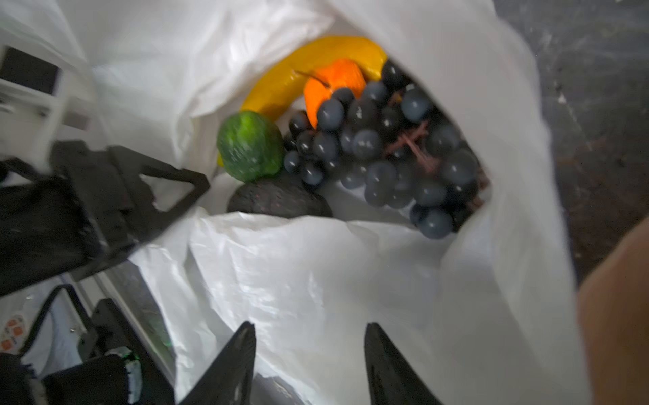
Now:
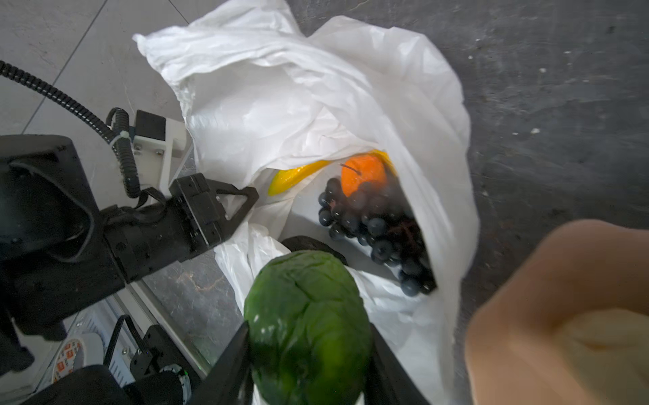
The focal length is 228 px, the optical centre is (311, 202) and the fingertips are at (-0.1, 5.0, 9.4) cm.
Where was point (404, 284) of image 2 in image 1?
[424, 222]
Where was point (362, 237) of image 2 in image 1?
[348, 176]
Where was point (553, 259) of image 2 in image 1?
out of view
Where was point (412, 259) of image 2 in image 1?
[431, 180]
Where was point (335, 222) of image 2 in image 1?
[306, 162]
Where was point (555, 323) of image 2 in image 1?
out of view
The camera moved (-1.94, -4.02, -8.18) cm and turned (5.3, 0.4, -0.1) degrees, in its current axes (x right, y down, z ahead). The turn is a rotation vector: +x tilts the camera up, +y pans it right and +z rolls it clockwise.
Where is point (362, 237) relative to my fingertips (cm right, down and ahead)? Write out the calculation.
In image 1: (348, 176)
Lens distortion: small
With the camera's turn undone = (348, 176) rotated by (-5.3, -0.4, 0.1) degrees = (346, 197)
Disparity in y = 197 - 237 = -40 px
Pixels from centre = 197 - 202 = -5 px
Depth = (focal length · move down - pixels from centre · move ahead) / disparity = (228 · (-4.02) - (-5) · (-8.18)) / (-40) = (-916.56 - 40.9) / (-40) = -957.46 / (-40) = 23.9 cm
Right of the camera ≈ 5.4 cm
Down from the camera ≈ 3.5 cm
Offset = (right, down, depth) - fingertips = (5.4, 3.5, 23.9) - (-0.1, 5.0, 9.4) = (5.5, -1.5, 14.5) cm
Would the fingertips close on that exact spot? no
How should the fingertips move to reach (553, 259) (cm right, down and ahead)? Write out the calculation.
In image 1: out of view, so can't triangulate
Estimated depth ≈ 16.2 cm
Right of the camera ≈ 17.3 cm
Down from the camera ≈ 3.8 cm
Offset = (right, down, depth) - fingertips = (17.3, 3.8, 16.2) - (-0.1, 5.0, 9.4) = (17.4, -1.2, 6.8) cm
Would the fingertips close on that exact spot? no
